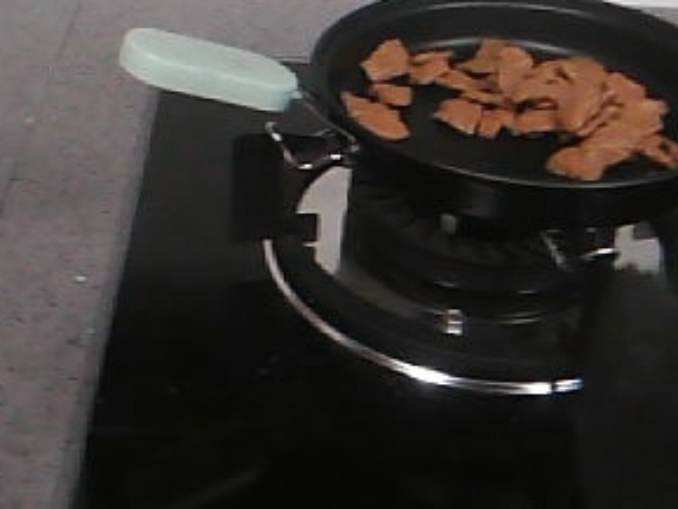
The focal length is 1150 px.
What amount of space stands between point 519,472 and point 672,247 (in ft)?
0.47

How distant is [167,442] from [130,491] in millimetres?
24

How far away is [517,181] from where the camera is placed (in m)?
0.38

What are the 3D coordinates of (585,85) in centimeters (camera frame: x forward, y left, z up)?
(46.7, -9.8, 6.8)

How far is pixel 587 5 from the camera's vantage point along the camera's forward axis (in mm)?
510

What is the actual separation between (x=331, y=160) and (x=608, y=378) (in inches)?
13.52

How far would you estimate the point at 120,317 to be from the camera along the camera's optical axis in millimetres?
447

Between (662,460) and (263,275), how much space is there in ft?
1.23

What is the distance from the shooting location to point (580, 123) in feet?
1.46

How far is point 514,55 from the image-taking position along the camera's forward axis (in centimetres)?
49.9

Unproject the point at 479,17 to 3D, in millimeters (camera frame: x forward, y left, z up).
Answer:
(517, -63, 106)

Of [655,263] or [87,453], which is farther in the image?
[655,263]

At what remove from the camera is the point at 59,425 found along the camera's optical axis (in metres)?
0.40

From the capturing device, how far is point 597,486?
114 millimetres

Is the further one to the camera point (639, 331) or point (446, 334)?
point (446, 334)

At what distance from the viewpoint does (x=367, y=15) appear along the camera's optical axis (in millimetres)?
493

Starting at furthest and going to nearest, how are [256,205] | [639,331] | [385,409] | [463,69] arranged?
[463,69], [256,205], [385,409], [639,331]

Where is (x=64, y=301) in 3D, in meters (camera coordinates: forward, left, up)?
(0.455, 0.109, -0.019)

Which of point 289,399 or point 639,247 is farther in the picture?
point 639,247

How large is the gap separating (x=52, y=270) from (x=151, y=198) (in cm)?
6.3

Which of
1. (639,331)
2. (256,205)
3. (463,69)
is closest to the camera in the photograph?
(639,331)

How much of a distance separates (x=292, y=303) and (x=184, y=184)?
0.326 ft

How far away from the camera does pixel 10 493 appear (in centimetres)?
38.0
